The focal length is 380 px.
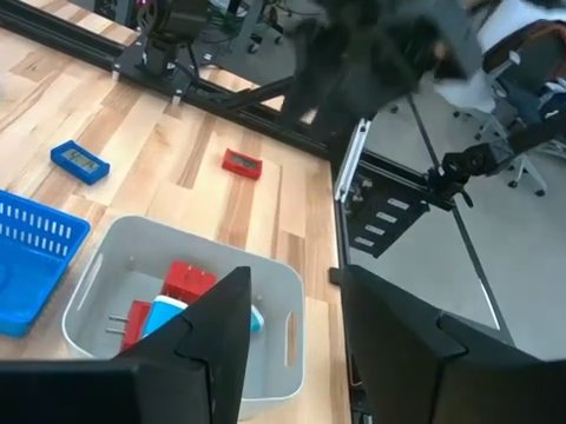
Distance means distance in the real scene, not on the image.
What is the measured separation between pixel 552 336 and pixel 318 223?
90.98 inches

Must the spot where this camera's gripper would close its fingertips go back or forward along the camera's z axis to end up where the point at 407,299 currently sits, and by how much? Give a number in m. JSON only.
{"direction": "back", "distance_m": 0.028}

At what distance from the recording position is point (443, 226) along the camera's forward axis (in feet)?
8.55

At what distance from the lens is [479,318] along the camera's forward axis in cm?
206.8

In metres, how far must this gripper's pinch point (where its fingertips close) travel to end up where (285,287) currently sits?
0.29

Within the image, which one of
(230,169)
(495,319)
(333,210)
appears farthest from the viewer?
(495,319)

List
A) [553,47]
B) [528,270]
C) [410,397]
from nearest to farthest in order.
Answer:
1. [410,397]
2. [528,270]
3. [553,47]

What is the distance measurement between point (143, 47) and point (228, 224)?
0.41 meters

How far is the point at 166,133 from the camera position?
602mm

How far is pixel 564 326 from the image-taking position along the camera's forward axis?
235.3 cm

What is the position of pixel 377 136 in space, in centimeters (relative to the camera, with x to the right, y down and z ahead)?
(78.4, -63.1, 321.5)

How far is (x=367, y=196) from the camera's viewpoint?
2.629 ft

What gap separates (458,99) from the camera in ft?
15.02

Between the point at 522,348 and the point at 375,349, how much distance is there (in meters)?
2.42

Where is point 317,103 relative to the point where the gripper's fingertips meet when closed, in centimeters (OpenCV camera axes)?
(2.4, -11.2, 21.6)

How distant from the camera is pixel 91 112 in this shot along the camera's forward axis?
1.833ft

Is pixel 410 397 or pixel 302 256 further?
pixel 302 256

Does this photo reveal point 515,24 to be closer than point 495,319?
No

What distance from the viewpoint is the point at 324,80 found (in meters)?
0.32

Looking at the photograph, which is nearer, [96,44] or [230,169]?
[230,169]

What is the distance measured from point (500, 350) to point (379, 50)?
0.22 metres

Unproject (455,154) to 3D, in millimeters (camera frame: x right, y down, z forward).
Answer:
(340, -113, 768)

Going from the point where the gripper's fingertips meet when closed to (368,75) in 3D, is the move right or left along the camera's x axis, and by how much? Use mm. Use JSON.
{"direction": "right", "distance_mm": 52}

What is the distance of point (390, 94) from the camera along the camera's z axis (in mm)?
270

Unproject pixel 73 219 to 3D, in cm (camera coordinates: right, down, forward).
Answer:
(-19.9, 0.7, 35.3)

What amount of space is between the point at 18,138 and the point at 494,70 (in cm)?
452.6

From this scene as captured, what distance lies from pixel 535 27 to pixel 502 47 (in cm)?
29.6
